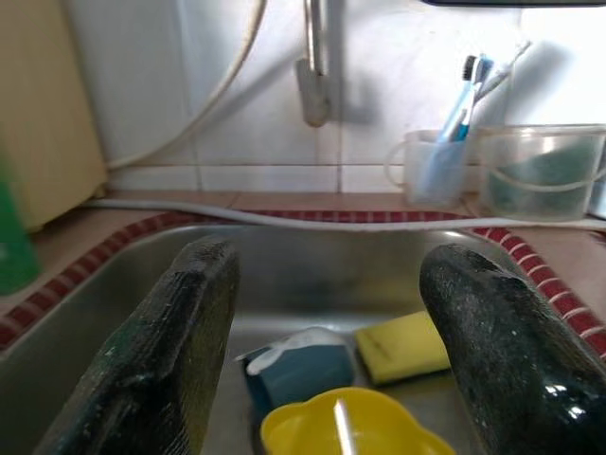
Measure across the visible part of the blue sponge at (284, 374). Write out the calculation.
Real size ~ 9.9 cm
Endpoints: (247, 388), (348, 351)
Apparent size = sqrt((348 - 247)**2 + (388 - 351)**2) = 108 px
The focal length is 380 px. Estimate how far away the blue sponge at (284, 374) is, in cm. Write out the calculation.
Distance from the camera = focal length * real size / apparent size = 380 * 9.9 / 108 = 34.8 cm
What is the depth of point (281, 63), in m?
0.438
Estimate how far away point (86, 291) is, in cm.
33.0
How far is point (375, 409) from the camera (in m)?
0.309
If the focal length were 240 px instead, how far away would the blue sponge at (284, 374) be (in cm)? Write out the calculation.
Distance from the camera = focal length * real size / apparent size = 240 * 9.9 / 108 = 22.0 cm
